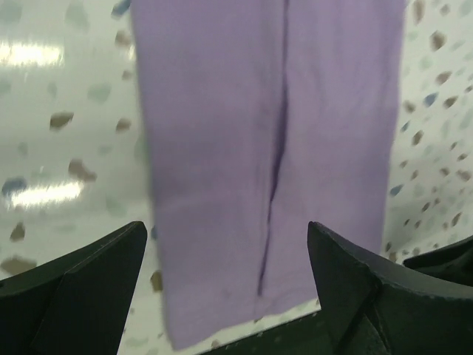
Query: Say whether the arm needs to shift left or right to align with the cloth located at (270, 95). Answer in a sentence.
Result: In this image, the cloth located at (270, 95) sits on the gripper's right.
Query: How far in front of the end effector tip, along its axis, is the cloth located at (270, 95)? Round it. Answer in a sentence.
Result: Measured along the approach axis, the fingertips are short of the cloth located at (270, 95) by 5 in.
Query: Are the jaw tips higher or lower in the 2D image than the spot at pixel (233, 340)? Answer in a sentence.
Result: In the 2D image, the jaw tips appear higher than the spot at pixel (233, 340).
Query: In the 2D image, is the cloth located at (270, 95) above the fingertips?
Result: Yes.
